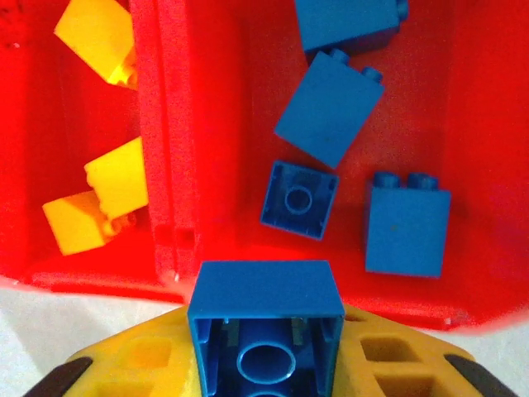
Operator: If the blue brick at x=259, y=326 gets picked up only if it is not closer to the camera than the small glossy blue two-stud lego at x=407, y=222, does the blue brick at x=259, y=326 get picked up?
Robot: no
Operator: If you flipped this picture across its vertical axis, on which side of the yellow lego at x=116, y=174 would the blue brick at x=259, y=326 be: right or left?
Robot: left
Operator: If a flash went off at the camera, which object would its light reach last, the yellow lego at x=116, y=174 or the blue brick at x=259, y=326?
Robot: the yellow lego
Operator: To bring the small glossy blue two-stud lego at x=407, y=222 toward the blue brick at x=259, y=326, should the gripper drag it rightward in the image?
Robot: no
Operator: Suppose the yellow lego at x=116, y=174 gets towed away from the small glossy blue two-stud lego at x=407, y=222. Which side of the yellow lego at x=116, y=174 is at the front, right or left?
Robot: left
